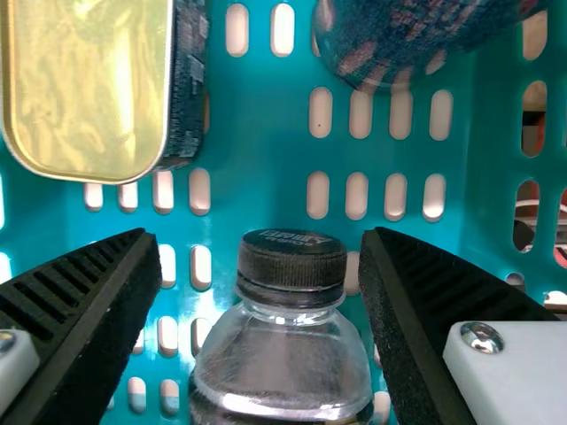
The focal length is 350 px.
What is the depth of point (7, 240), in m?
0.14
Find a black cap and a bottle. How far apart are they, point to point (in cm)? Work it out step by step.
Black cap: at (294, 269), depth ≈ 11.2 cm
Bottle: at (282, 359), depth ≈ 11.3 cm
Offset across the image ≈ 3.0 cm
Depth offset = 11.3 − 11.2 = 0.1 cm
Straight-line distance = √(offset across the image² + depth offset²) = √(3.0² + 0.1²) = 3.0 cm
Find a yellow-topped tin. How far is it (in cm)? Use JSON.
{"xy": [85, 62], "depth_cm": 10.8}
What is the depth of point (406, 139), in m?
0.16
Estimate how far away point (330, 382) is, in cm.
11.2
